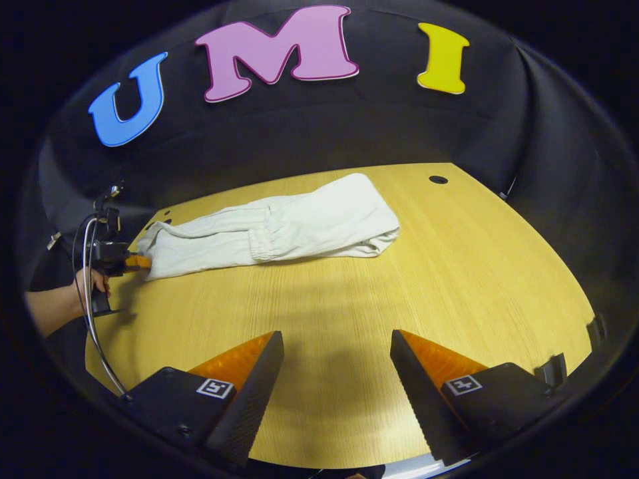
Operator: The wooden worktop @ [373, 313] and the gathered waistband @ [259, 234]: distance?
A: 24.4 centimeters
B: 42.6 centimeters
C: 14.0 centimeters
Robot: A
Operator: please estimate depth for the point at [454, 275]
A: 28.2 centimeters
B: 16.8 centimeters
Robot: A
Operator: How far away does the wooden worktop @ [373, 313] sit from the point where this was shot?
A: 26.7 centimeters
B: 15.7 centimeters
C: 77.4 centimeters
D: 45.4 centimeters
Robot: A
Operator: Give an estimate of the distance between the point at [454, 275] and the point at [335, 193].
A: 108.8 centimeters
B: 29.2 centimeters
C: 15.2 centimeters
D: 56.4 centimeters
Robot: B
